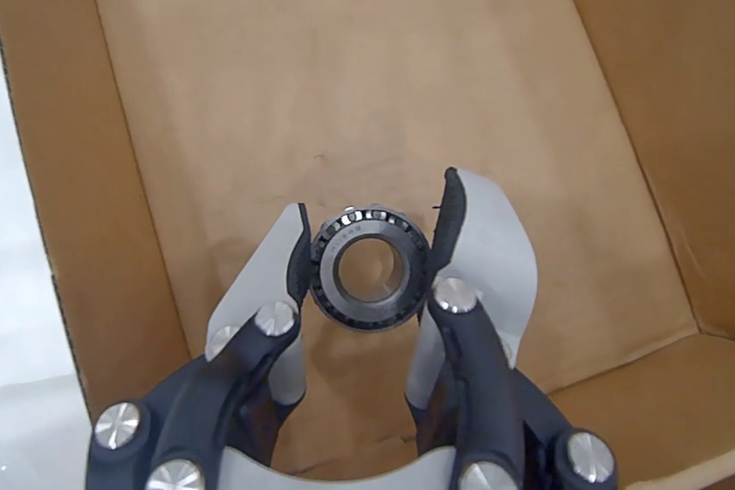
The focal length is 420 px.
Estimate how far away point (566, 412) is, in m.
0.145
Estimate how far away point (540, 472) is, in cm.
6.9
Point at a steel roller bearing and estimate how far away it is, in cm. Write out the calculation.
Position in the image: (354, 310)
Endpoints: (370, 205), (370, 330)
Span in pixels = 330 - 205 = 125 px
Real span: about 3.7 cm
Distance from the camera = focal length * real span / span in pixels = 420 * 3.7 / 125 = 12.4 cm
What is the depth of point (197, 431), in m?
0.065
